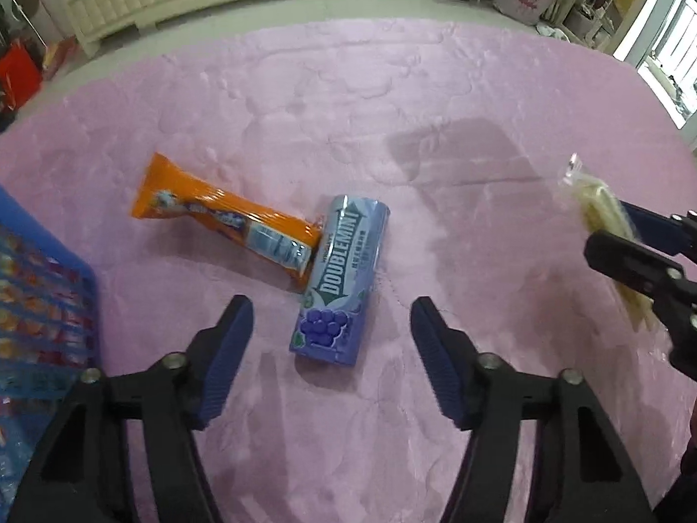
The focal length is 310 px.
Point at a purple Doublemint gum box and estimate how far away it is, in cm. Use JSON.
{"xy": [331, 316], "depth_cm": 12.6}
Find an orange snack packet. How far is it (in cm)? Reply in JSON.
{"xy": [171, 192], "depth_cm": 14.5}
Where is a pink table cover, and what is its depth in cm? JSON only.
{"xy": [456, 124], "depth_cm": 19.4}
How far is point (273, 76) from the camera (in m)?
0.217
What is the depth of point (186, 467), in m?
0.044
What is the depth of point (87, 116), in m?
0.223
